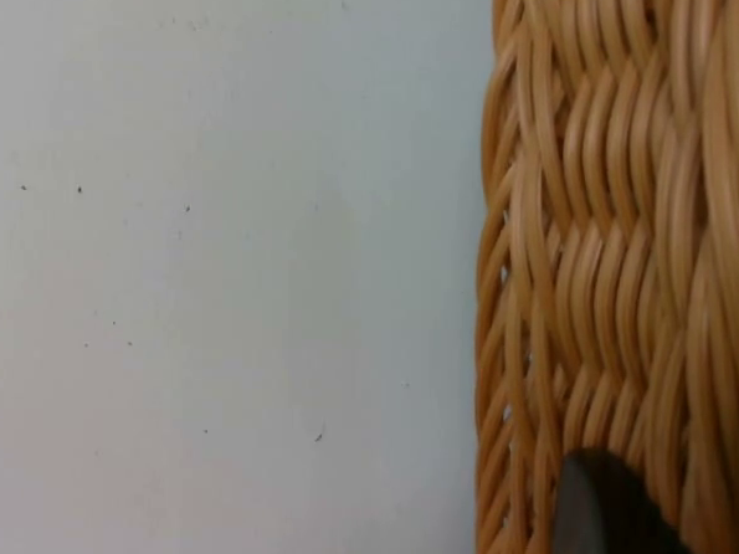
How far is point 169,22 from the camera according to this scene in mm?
234

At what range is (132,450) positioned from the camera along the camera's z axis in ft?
0.747

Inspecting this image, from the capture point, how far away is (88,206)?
0.723ft

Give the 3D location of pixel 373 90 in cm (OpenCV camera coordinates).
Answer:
(0.1, -6.8, 27.9)

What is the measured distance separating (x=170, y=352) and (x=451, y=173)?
0.131 metres

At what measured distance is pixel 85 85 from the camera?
0.721 feet

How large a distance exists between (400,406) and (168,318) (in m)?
0.098

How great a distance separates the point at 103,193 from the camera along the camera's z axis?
0.731 ft

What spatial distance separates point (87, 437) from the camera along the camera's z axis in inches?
8.67

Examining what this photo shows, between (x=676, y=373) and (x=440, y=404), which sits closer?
(x=676, y=373)

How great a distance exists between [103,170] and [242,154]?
0.149 feet

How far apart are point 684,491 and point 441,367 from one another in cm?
19.6

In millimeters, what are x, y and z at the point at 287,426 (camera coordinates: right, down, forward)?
(-28, 51, 258)

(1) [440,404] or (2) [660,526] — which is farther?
(1) [440,404]

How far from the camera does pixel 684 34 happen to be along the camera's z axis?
9.9cm

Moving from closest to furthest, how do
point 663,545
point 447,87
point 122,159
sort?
point 663,545 → point 122,159 → point 447,87

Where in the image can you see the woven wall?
(610,220)

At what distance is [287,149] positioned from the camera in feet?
0.848
